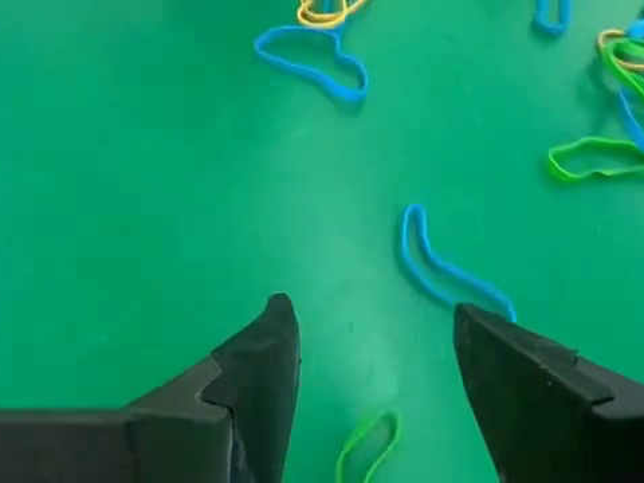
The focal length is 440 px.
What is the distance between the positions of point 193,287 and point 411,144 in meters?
0.139

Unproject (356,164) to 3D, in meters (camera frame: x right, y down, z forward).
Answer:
(0.019, -0.041, 0.234)

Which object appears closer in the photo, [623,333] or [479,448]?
[479,448]

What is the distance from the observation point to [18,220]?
0.674 ft

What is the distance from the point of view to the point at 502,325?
0.291 feet

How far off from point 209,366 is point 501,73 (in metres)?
0.272

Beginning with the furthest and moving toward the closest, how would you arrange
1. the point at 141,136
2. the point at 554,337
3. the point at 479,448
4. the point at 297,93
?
the point at 297,93 > the point at 141,136 > the point at 554,337 > the point at 479,448

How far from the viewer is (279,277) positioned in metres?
0.205

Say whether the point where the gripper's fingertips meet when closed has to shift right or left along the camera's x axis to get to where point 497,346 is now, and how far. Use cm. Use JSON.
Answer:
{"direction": "right", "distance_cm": 1.9}

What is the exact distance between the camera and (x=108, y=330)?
0.189 meters

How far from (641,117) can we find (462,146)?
0.420 feet

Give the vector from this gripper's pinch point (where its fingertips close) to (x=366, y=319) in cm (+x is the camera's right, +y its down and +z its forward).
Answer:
(0.6, 1.7, 9.2)

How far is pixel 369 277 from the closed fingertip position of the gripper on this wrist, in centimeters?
10.1

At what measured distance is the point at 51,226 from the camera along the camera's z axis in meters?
0.206

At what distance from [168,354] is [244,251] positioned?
0.056 metres

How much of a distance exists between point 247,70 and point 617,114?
0.232m

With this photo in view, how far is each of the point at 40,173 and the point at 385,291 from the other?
0.578 feet

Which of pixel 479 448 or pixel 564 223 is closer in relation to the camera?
pixel 479 448

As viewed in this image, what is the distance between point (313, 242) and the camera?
21.4cm

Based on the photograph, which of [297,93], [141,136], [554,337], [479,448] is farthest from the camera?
[297,93]

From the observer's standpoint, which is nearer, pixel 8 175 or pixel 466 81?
pixel 8 175

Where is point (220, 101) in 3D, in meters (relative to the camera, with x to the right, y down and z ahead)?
(-0.056, -0.077, 0.243)

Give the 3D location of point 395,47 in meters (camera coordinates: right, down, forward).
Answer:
(0.046, -0.122, 0.272)

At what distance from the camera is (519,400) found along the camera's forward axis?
0.076m

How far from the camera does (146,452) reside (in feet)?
0.125

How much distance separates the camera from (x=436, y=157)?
0.241 metres

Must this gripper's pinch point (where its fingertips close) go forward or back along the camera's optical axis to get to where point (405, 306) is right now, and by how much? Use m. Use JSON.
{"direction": "forward", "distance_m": 0.096}
